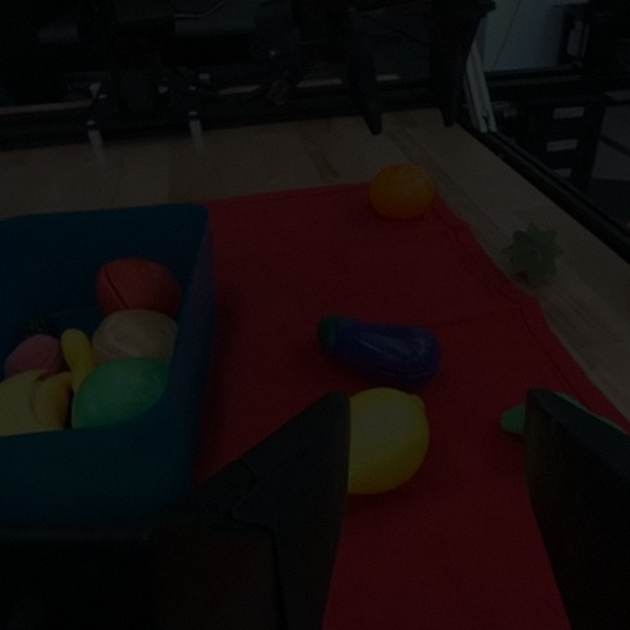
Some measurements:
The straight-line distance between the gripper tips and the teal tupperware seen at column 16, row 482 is 184 mm.
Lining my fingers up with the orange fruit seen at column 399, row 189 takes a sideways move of 3 mm to the left.
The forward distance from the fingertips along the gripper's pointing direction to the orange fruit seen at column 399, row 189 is 364 mm.
